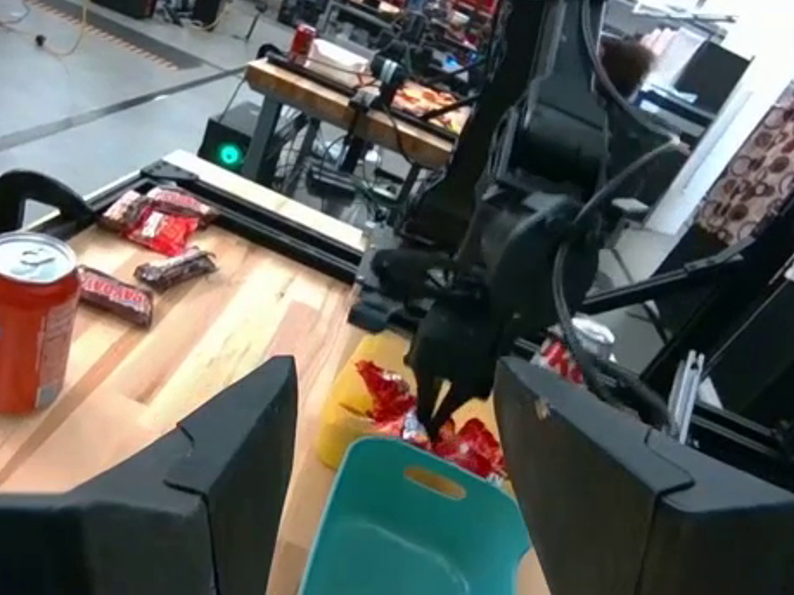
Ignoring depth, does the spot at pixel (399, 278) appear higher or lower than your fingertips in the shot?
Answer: Higher
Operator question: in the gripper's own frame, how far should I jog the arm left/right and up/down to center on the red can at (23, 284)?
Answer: Left 21.4 centimetres, down 6.0 centimetres
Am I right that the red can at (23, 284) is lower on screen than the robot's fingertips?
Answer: No
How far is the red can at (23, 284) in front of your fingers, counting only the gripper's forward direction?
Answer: 22.8 centimetres
